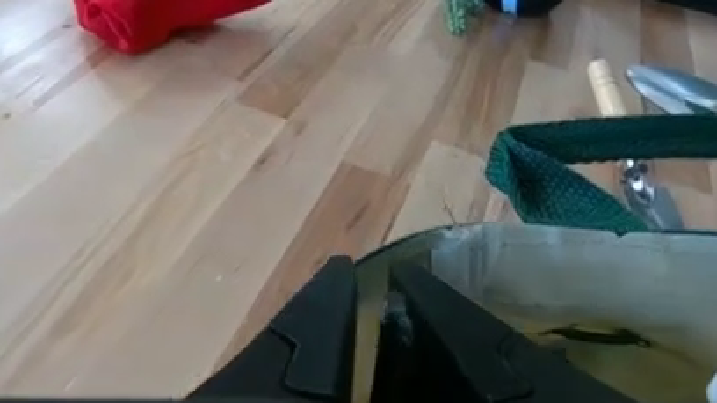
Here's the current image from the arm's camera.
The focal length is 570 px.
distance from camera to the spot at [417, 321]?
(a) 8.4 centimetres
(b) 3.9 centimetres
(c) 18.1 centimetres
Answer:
(a)
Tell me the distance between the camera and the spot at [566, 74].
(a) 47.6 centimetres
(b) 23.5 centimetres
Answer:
(a)
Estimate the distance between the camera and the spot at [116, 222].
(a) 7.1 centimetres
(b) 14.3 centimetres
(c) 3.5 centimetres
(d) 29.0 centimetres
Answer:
(d)
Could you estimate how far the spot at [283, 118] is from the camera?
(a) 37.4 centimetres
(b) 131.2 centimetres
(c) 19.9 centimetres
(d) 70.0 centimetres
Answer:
(a)
